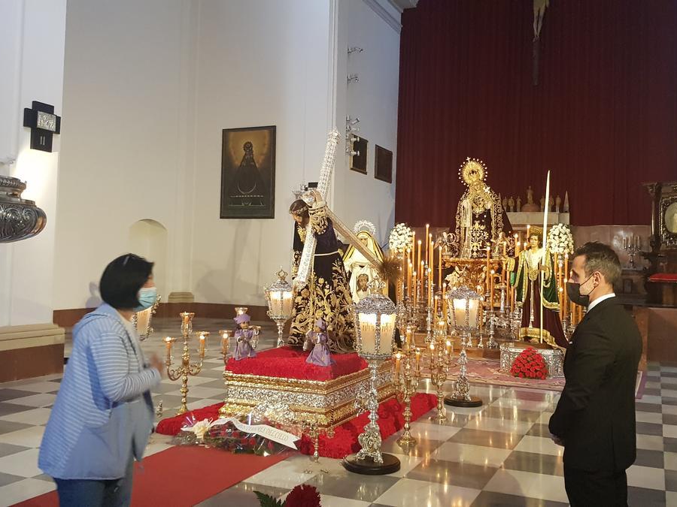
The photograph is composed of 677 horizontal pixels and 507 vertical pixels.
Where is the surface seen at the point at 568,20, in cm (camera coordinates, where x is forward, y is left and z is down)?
(1601, -556, -564)

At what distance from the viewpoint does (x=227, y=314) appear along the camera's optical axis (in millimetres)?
15616

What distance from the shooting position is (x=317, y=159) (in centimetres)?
1452

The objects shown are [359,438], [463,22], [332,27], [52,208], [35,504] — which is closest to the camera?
[35,504]

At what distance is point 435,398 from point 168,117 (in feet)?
34.6

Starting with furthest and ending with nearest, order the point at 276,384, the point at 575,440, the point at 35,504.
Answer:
the point at 276,384 > the point at 35,504 > the point at 575,440

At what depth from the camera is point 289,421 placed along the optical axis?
583 centimetres

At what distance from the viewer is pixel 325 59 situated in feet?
47.7

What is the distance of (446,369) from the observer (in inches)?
274

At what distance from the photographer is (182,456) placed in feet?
17.5

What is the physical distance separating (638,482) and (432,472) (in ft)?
4.85

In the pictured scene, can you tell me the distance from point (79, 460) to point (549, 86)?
1574 centimetres

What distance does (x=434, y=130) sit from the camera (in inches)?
691

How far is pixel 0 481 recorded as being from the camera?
4.61 meters

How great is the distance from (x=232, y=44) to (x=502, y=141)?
22.9ft

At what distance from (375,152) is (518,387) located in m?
9.50

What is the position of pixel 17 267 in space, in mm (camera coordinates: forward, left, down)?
(8138, 3859, 163)

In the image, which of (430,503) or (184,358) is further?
(184,358)

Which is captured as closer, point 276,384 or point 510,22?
point 276,384

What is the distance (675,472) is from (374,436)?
2.32m

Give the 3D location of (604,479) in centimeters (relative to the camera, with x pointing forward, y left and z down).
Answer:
(307, -124, 105)

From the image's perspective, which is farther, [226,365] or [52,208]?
[52,208]

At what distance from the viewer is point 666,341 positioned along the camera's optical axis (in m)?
10.6
